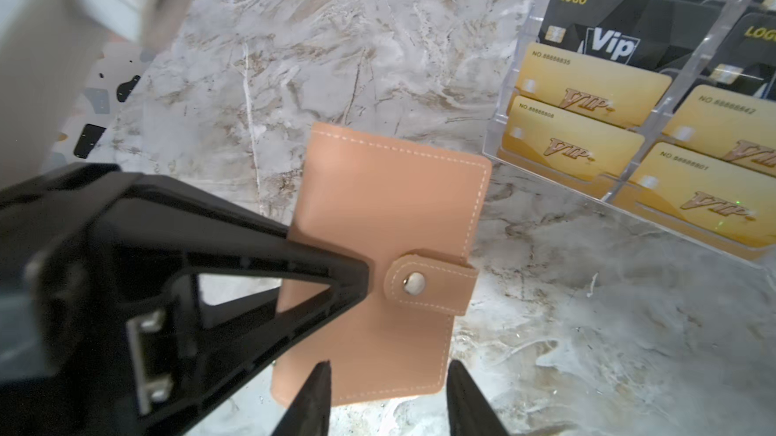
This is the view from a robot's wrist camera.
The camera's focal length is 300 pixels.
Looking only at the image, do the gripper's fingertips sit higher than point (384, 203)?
No

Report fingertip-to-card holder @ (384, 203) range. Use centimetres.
Around 5.5cm

